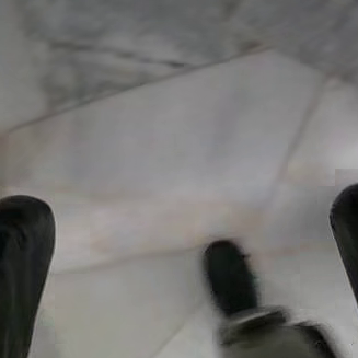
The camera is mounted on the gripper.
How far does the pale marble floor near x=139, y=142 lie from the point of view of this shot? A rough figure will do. 0.65 meters
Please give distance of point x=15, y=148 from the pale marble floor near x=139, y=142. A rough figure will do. 0.19 meters
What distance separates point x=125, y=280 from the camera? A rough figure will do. 0.65 meters
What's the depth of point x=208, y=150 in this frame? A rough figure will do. 0.65 meters
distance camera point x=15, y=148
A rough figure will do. 0.66 meters
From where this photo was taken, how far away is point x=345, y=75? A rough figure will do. 0.64 meters
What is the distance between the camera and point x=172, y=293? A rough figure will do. 0.65 meters
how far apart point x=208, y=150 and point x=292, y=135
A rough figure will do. 0.12 meters
